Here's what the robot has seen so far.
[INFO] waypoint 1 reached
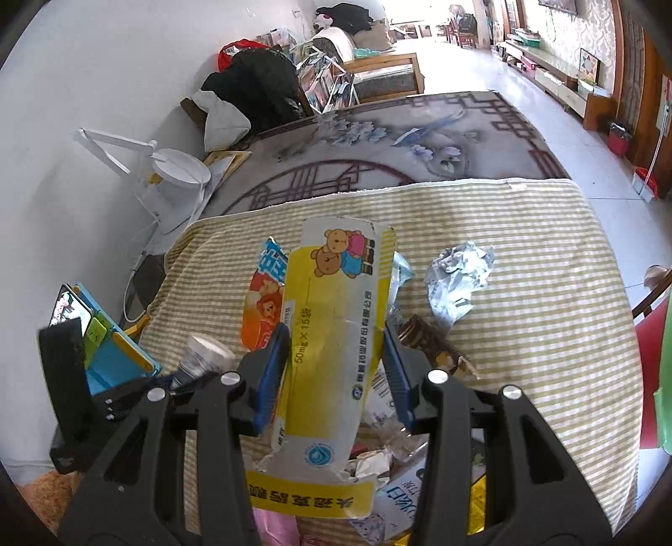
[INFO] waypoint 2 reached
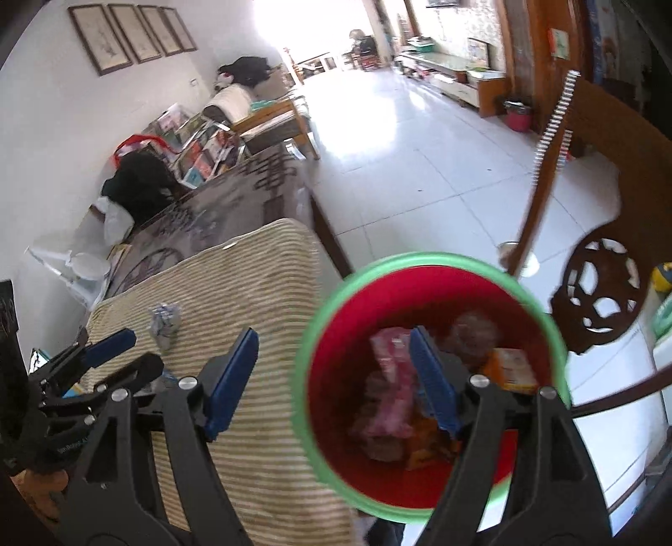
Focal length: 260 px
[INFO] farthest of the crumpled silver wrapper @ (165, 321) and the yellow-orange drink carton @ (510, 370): crumpled silver wrapper
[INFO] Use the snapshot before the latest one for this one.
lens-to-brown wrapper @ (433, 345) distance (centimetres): 20.8
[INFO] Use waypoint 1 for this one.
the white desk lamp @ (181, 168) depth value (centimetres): 49.0
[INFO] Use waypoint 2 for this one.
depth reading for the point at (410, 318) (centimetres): 28.7
